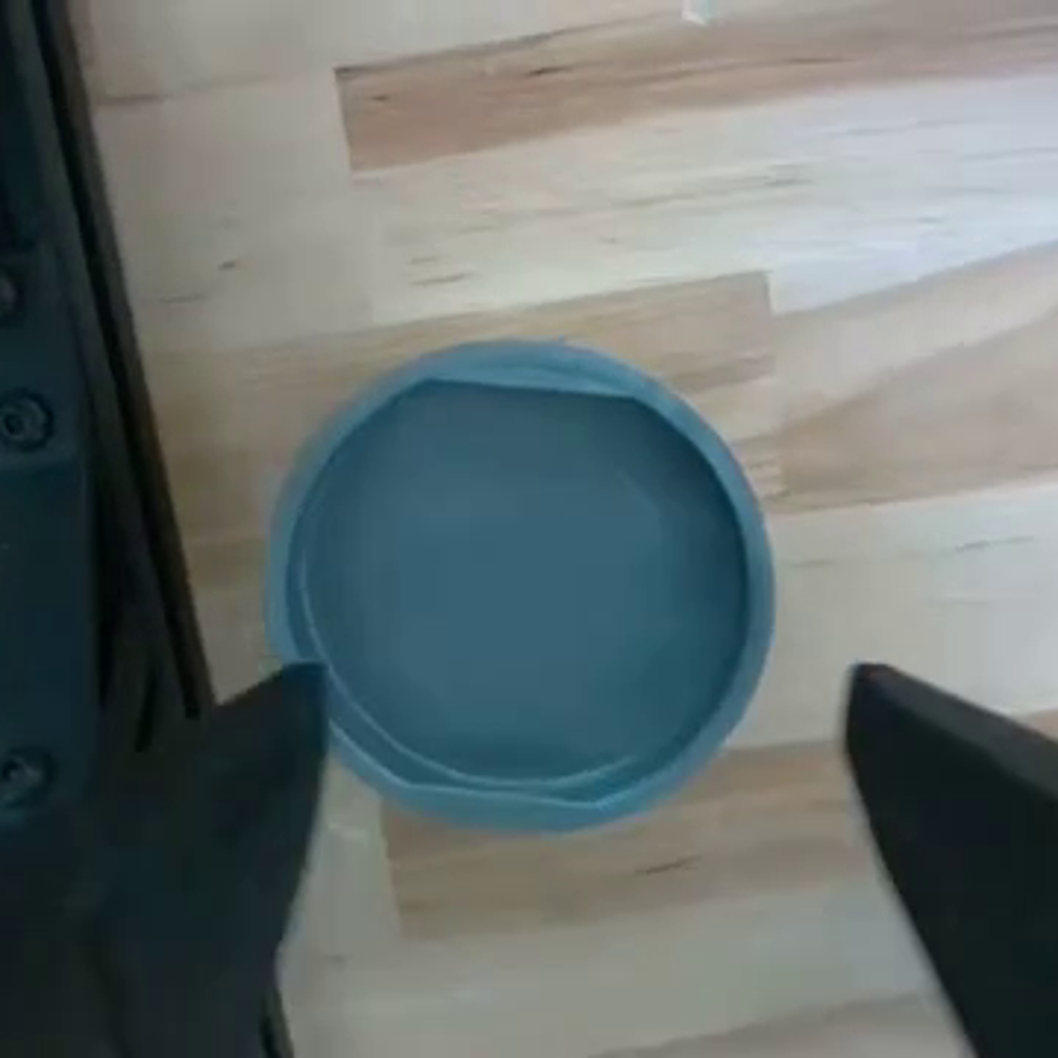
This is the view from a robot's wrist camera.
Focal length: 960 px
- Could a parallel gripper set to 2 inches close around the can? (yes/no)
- No
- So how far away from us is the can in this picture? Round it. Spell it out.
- Five inches
